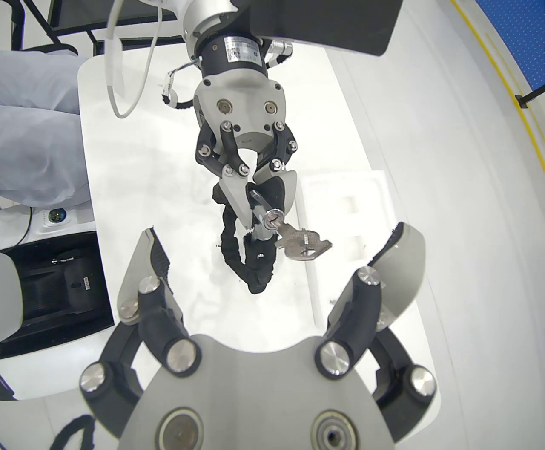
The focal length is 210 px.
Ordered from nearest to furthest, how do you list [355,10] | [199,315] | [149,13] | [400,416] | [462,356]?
[400,416], [355,10], [199,315], [149,13], [462,356]

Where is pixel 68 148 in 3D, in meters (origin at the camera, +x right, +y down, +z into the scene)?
(-0.466, -0.159, 0.469)

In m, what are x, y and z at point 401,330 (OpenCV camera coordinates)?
(0.309, 0.257, 0.427)

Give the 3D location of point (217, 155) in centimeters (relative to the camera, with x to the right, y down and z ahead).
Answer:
(-3.7, -4.7, 16.3)

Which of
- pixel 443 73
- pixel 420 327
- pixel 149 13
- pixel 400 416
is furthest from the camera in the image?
pixel 443 73

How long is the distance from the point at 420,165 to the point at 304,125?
1260 millimetres

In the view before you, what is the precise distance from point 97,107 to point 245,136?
43.4 cm

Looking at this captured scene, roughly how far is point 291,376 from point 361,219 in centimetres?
42.9

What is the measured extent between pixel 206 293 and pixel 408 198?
1.35 m

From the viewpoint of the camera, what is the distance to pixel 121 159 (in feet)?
1.30

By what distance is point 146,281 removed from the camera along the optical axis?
8.4cm

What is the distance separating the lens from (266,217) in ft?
0.51

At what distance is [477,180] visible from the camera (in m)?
1.35

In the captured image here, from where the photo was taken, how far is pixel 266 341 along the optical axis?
0.38 m

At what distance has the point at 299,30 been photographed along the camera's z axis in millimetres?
88

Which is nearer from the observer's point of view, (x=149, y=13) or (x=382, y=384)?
(x=382, y=384)

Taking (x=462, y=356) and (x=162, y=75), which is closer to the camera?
(x=162, y=75)

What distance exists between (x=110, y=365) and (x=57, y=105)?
0.71 m

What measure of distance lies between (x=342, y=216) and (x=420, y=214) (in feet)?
3.77

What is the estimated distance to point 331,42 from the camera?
96 mm

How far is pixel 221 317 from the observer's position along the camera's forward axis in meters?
0.38

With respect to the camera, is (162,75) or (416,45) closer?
(162,75)

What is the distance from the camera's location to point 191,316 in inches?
14.58
